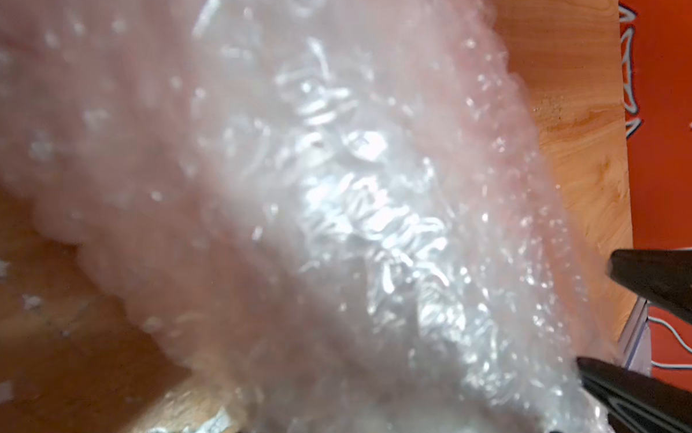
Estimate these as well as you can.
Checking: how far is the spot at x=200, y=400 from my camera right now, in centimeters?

About 12.1 centimeters.

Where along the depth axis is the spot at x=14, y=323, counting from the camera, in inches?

Roughly 3.8 inches from the viewpoint.

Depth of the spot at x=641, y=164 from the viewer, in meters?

0.521 meters, roughly.

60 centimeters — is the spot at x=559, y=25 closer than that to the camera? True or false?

true

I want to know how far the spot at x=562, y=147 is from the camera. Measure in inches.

I'd say 12.4 inches.

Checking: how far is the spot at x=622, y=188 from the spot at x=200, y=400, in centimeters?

Straight line: 51.5 centimeters.

